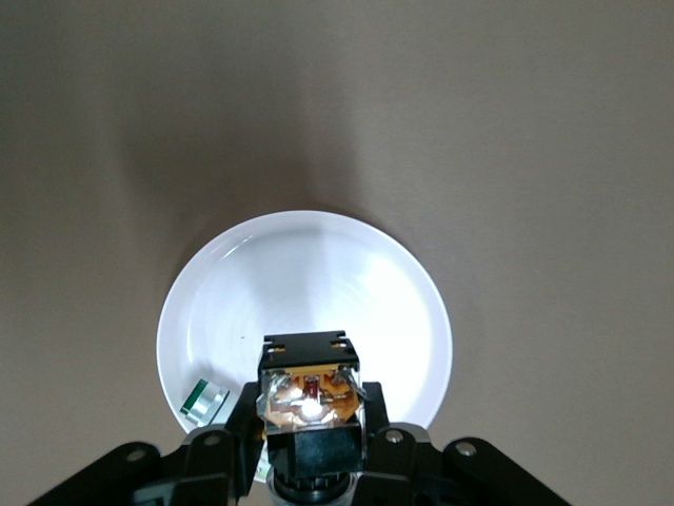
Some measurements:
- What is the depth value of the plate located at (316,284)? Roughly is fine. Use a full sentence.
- The plate located at (316,284) lies at roughly 10 inches from the camera.
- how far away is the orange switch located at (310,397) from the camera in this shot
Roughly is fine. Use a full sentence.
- The distance from the camera to the orange switch located at (310,397) is 5 inches.
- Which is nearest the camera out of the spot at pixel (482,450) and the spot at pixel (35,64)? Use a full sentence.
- Of the two, the spot at pixel (482,450) and the spot at pixel (35,64), the one nearest the camera is the spot at pixel (482,450).
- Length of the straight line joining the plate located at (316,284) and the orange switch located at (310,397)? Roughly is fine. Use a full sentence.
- The vector from the plate located at (316,284) to the orange switch located at (310,397) has a length of 5 inches.
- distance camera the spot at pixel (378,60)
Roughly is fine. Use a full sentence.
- The camera's distance to the spot at pixel (378,60) comes out to 10 inches.
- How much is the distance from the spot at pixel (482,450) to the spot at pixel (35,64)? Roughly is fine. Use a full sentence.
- The distance from the spot at pixel (482,450) to the spot at pixel (35,64) is 12 inches.
